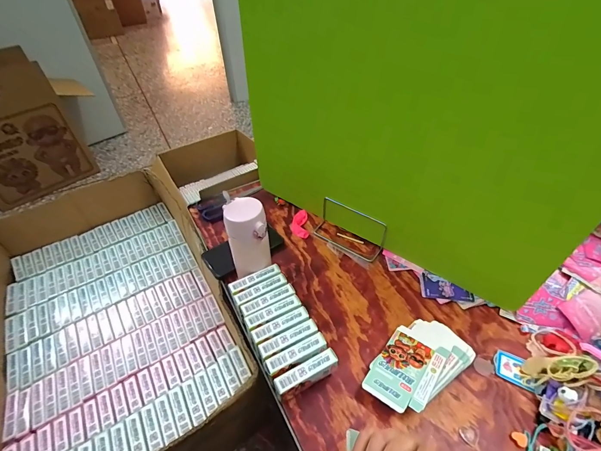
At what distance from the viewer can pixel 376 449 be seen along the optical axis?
13.06 inches

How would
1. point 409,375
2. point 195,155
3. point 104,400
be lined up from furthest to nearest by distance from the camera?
1. point 195,155
2. point 104,400
3. point 409,375

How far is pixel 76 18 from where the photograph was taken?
1.544 m

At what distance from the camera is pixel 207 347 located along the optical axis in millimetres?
668

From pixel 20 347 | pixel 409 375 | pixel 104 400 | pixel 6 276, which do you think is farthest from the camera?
pixel 6 276

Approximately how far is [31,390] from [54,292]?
9.45 inches

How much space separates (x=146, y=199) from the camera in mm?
957

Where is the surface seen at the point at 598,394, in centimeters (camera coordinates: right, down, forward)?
(39.6, 22.5, 41.6)

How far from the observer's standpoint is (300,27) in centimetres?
61.4

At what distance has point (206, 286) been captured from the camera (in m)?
0.776

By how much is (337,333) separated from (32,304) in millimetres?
749

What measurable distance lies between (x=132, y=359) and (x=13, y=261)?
48.7 cm

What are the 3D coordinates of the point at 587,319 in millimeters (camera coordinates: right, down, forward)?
(490, 160, 535)

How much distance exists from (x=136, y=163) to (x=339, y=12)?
5.998ft

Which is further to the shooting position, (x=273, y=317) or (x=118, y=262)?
(x=118, y=262)

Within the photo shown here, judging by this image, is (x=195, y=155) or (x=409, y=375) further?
(x=195, y=155)

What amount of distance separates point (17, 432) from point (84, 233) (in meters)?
0.498

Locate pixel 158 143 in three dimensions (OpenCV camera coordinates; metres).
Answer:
(-0.965, -0.555, 2.131)

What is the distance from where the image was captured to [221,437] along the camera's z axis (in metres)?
0.503

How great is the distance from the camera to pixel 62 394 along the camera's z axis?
61.2 centimetres

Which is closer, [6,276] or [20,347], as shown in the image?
[20,347]

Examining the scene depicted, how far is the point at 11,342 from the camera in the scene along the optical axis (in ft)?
2.294

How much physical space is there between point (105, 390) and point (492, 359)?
2.320 ft
